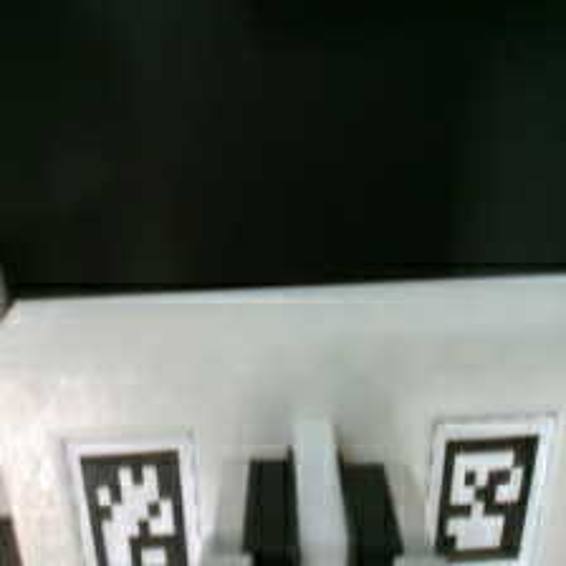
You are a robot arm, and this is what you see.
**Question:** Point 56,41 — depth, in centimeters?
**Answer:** 12 centimeters

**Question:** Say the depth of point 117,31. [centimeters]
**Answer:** 12 centimeters

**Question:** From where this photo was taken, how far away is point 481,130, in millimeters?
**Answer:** 125 millimeters

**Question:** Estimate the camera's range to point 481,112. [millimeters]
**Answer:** 124 millimeters

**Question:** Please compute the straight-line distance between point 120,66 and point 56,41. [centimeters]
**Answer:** 2 centimeters

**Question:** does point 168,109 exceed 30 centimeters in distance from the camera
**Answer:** no

